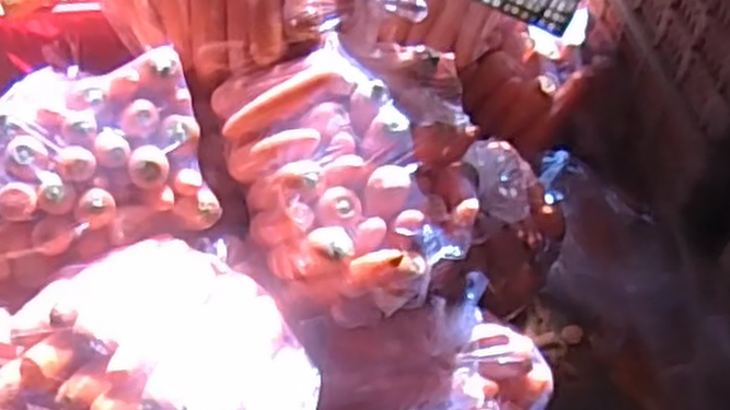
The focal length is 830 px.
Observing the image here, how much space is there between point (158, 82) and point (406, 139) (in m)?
0.320

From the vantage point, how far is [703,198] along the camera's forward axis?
1316mm

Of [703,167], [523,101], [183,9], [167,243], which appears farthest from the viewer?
[523,101]

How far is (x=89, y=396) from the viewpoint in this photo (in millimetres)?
861

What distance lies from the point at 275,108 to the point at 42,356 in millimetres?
404

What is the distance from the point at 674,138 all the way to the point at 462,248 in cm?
55.7

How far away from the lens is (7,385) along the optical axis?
2.918 feet

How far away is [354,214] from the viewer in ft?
3.142

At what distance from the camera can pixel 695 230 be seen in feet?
4.486

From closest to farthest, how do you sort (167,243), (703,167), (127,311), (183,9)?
(127,311), (167,243), (183,9), (703,167)

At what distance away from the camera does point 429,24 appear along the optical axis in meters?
1.298

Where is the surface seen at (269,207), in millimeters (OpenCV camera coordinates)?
(-120, 2, 1040)

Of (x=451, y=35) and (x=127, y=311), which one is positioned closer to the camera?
(x=127, y=311)

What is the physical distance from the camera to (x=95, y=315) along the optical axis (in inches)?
35.15

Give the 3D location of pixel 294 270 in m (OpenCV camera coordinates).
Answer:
(-0.084, 0.078, 0.991)

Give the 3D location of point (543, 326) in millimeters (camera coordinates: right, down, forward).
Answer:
(297, 202, 1396)

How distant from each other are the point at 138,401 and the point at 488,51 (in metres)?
0.821

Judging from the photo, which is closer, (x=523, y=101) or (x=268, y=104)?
(x=268, y=104)

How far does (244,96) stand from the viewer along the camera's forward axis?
1.097 meters

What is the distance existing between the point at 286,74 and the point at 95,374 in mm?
435

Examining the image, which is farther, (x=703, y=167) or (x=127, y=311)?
(x=703, y=167)

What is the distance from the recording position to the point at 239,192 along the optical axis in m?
1.163

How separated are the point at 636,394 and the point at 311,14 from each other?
2.518 feet
